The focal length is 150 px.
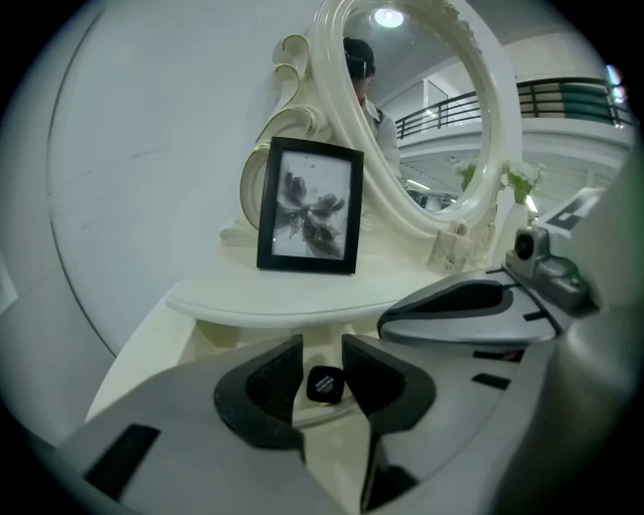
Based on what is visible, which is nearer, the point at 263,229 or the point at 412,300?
the point at 412,300

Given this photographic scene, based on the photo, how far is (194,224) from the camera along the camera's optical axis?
21.0cm

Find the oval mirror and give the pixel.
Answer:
(423, 111)

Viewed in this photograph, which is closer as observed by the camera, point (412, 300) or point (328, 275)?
point (412, 300)

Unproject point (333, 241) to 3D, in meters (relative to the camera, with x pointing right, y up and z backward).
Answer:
(0.014, 0.020, -0.174)

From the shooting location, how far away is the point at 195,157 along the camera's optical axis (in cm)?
16.6

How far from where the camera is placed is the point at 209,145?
6.43 inches

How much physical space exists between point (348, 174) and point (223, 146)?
18.6 centimetres

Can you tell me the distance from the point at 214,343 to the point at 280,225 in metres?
0.147

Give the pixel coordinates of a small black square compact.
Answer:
[324, 384]

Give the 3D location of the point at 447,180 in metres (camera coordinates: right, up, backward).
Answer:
(3.209, 2.020, -2.953)

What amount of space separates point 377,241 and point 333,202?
130mm

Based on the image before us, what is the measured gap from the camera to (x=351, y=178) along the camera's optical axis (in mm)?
168

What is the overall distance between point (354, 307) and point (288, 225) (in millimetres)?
109

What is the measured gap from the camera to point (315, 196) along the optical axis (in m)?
0.166

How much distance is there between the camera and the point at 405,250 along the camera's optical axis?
276 millimetres

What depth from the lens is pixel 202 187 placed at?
18.9cm

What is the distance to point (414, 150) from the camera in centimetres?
292.3

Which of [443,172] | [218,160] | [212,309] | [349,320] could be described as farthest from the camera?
[443,172]
